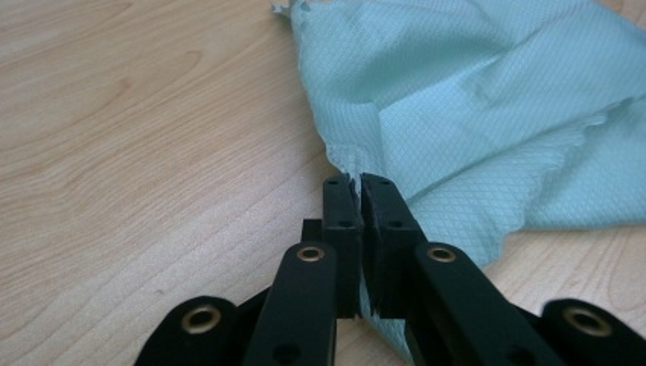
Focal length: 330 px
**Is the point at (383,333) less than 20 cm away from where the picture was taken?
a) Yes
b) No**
a

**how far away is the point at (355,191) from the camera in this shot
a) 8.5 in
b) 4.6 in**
b

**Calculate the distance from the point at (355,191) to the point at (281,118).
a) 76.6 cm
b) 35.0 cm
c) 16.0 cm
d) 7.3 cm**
d

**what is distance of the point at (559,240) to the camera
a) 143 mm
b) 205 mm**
a

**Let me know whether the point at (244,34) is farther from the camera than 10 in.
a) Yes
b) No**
b

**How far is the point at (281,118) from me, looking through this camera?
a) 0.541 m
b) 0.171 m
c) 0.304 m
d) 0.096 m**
b

